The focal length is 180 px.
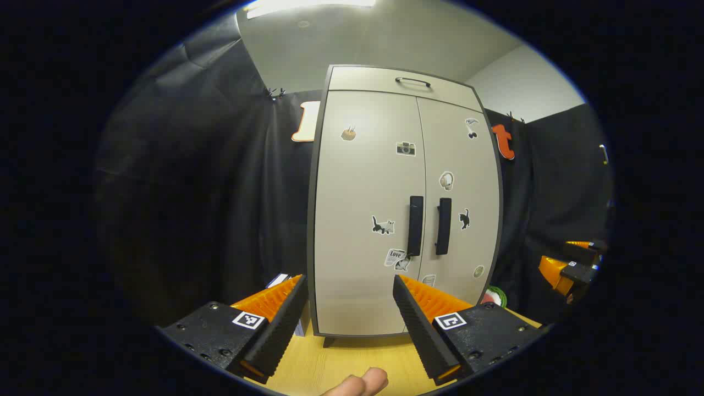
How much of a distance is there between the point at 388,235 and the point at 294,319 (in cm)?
29.9

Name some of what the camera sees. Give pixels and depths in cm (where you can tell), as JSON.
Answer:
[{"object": "table", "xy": [352, 363]}, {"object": "shoe cabinet", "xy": [404, 203], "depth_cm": 37.0}]

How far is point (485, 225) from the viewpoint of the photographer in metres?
0.36

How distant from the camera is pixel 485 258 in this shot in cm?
36.2

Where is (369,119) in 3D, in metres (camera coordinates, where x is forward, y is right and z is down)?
(0.383, 0.043, -0.223)

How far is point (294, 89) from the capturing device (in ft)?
2.91

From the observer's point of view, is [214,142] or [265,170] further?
[265,170]

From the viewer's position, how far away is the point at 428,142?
1.240 ft

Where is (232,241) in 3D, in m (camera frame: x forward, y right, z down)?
(0.591, -0.491, 0.191)

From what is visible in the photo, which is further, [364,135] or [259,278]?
[259,278]

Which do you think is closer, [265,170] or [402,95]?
[402,95]

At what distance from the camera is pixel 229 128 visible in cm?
50.6

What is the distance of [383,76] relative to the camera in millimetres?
400

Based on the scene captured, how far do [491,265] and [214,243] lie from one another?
0.90 m

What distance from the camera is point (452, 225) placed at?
36.6 cm

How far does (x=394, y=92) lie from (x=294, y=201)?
0.68m

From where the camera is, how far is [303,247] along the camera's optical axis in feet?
2.68

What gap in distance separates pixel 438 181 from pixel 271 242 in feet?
2.59
